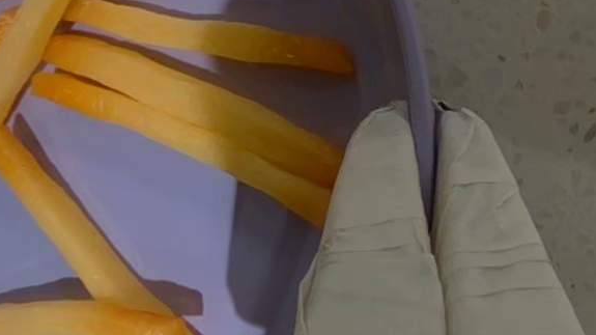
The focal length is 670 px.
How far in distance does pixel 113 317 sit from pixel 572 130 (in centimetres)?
11.3

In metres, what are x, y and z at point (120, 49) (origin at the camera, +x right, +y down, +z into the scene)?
(-0.042, -0.029, 0.165)

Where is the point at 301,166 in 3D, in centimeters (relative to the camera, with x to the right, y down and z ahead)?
(0.1, 0.0, 14.3)

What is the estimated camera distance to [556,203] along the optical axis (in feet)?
0.47

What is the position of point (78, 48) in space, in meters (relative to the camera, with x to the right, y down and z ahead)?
(-0.053, -0.029, 0.167)

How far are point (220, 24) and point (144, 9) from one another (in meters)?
0.02

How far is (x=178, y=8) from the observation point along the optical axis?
0.537 ft

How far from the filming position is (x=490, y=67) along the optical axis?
0.15m

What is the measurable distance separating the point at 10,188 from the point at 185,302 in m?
0.06

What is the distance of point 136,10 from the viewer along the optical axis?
164 mm

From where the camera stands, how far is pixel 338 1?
5.82 inches

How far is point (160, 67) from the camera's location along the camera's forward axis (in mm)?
160

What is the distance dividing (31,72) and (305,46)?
7.5cm

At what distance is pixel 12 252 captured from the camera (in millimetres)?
190

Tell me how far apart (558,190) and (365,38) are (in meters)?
0.05

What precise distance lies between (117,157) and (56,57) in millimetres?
29

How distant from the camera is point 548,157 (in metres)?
0.14

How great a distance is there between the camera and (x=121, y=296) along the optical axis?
16.4 centimetres
